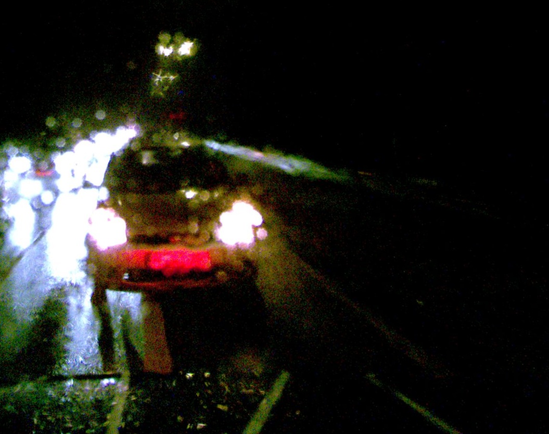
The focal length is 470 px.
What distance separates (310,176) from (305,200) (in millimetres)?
513

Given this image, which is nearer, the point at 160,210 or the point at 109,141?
the point at 160,210

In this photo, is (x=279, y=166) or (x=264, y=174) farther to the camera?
(x=264, y=174)

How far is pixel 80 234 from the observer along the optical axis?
7497mm

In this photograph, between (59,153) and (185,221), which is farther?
(59,153)

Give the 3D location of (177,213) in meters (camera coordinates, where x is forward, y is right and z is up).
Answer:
(4.47, -0.88, 0.01)

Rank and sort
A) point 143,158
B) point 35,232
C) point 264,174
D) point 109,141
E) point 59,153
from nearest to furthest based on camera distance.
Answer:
point 143,158 → point 35,232 → point 59,153 → point 264,174 → point 109,141

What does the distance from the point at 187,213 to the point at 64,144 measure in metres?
11.6

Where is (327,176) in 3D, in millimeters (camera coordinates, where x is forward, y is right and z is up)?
(9322, 935, 757)

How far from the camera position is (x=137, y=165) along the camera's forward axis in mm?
5441

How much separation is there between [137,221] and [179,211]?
1.54ft

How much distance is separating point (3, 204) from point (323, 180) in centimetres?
613

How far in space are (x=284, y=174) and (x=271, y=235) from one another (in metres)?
4.70

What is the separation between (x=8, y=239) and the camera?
6971mm

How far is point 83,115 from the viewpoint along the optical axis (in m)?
67.3

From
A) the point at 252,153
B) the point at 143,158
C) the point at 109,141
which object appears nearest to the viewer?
the point at 143,158

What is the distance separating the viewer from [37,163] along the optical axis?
12.3m

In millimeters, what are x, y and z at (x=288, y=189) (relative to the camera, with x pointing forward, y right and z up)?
(11461, 316, 621)

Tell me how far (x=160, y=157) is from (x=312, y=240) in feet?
8.95

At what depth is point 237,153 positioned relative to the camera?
17928 mm

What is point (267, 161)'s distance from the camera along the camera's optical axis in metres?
13.1

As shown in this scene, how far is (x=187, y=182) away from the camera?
608 cm

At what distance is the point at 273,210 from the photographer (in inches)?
378
